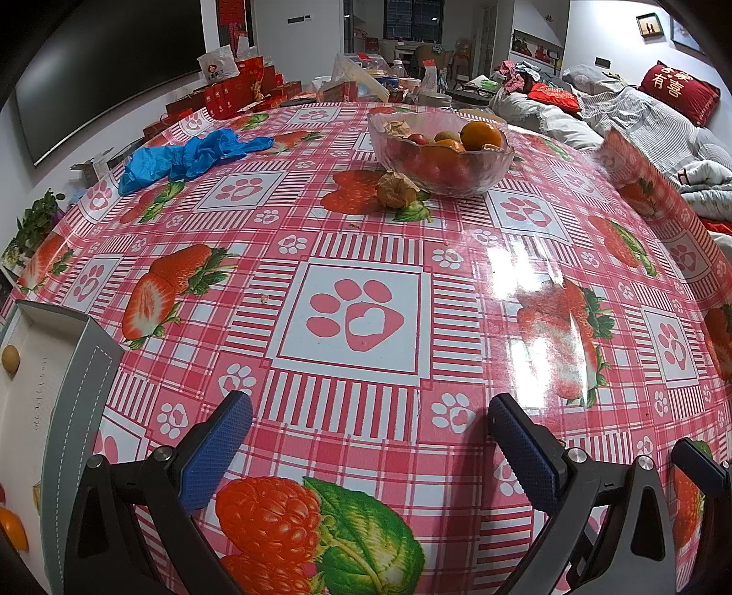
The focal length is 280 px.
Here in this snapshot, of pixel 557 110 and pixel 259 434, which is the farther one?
pixel 557 110

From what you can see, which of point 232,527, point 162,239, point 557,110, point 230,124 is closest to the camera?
point 232,527

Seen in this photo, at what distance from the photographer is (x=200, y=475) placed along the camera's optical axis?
65mm

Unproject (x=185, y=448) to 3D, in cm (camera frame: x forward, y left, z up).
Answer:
(6.7, 5.7, -4.2)

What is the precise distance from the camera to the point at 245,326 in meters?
0.137

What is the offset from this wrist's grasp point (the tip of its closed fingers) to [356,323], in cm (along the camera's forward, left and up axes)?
(0.8, 0.6, 3.0)

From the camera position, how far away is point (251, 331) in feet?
0.444

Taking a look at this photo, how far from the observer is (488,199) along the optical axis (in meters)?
0.213

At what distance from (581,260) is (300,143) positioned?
316mm

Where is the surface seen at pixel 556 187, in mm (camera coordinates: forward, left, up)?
(244, -211, 142)

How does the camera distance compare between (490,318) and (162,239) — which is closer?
(490,318)

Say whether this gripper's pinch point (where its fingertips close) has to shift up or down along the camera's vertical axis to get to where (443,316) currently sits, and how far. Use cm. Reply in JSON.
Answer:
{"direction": "up", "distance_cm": 3.3}

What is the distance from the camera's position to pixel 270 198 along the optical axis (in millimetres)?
208

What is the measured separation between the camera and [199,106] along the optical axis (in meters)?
1.166

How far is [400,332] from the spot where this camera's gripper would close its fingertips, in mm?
30

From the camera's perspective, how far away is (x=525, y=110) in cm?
131.9

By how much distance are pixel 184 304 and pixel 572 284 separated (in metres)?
0.251

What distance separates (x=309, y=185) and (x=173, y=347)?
167 mm

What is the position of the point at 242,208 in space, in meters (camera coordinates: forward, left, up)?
(0.202, 0.102, 0.084)

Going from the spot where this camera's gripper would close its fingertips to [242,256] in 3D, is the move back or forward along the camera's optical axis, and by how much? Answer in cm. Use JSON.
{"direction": "forward", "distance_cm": 3.7}

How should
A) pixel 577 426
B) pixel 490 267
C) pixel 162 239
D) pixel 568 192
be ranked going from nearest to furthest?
pixel 577 426 → pixel 490 267 → pixel 162 239 → pixel 568 192

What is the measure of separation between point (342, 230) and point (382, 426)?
0.127m

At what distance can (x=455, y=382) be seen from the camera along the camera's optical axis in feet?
0.392

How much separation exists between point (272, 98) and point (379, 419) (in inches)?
102.76

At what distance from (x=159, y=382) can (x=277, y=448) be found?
0.076 metres

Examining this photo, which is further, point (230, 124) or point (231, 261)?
point (230, 124)

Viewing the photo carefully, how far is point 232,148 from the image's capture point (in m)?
0.283
